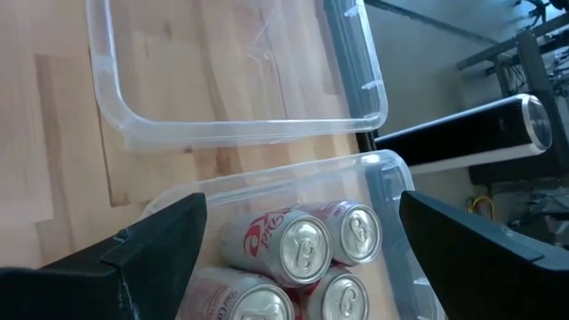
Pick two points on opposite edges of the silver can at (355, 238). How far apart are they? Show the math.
Physical size ≈ 6.8 cm
Edges: (328, 202), (372, 259)
Size in the image = sqrt((372 - 328)^2 + (259 - 202)^2) = 72 px
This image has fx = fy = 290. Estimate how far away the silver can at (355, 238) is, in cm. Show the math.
Distance = focal length * physical size / size in the image = 290 * 6.8 / 72 = 27.4 cm
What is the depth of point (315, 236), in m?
0.248
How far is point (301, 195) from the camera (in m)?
0.399
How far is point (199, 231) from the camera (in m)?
0.101
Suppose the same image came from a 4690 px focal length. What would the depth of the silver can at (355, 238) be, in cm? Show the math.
Distance = focal length * physical size / size in the image = 4690 * 6.8 / 72 = 442.9 cm
